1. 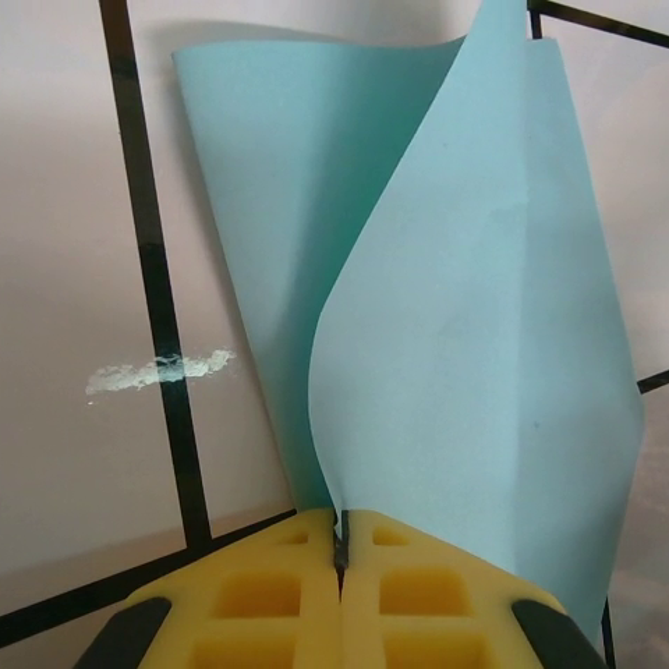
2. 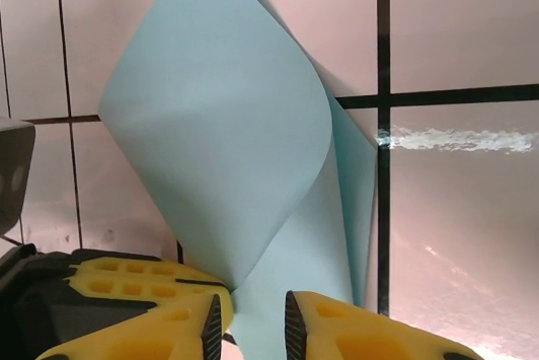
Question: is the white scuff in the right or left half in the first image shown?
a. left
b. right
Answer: a

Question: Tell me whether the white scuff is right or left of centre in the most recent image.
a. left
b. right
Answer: b

